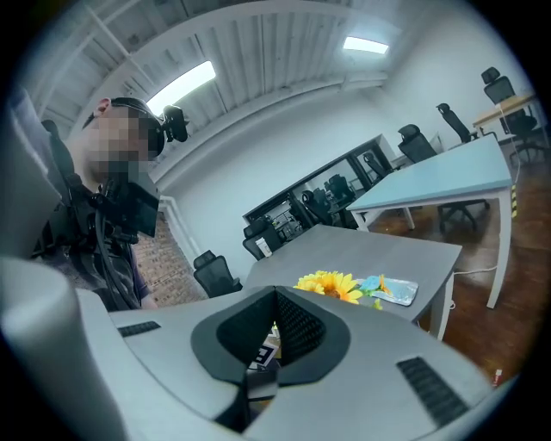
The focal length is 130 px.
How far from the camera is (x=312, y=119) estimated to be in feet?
6.955

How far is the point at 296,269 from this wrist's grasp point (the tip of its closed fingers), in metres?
0.603

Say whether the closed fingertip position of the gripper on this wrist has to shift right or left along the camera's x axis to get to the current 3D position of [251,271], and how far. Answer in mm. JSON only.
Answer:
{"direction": "left", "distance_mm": 186}

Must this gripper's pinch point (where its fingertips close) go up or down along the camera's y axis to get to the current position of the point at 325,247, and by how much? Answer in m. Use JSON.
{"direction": "down", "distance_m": 0.108}

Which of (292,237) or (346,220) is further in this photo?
(292,237)

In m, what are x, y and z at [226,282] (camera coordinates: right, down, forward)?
(-0.640, 0.870, 1.606)

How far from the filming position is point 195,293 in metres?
1.812

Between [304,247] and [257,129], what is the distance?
2.287m

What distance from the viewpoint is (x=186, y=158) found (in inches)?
61.85

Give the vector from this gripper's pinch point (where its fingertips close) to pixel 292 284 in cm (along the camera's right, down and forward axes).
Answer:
(8.8, 23.9, 43.1)

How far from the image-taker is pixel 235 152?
2127 millimetres

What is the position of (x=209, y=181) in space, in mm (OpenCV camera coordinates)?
(-1144, -670, 2128)

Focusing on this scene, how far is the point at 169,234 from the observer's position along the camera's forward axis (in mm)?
2005

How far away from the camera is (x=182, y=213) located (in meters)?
2.125

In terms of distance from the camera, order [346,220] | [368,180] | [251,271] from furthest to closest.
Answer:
[368,180], [346,220], [251,271]

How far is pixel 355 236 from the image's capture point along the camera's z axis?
577mm

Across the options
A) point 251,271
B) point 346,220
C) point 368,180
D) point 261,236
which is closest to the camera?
point 251,271

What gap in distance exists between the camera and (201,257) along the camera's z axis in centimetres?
165.4

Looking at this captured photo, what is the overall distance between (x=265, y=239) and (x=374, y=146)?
3.312 m

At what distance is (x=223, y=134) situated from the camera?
1.584 metres

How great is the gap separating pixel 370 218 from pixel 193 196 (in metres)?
3.277

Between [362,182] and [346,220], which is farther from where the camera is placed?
[362,182]

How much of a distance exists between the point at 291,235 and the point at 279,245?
623mm

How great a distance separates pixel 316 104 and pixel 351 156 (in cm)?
132.7

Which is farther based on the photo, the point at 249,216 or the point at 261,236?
the point at 249,216

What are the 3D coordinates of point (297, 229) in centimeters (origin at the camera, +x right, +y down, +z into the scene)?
(44.3, 20.0, 242.2)

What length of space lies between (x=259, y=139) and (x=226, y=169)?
31.12 inches
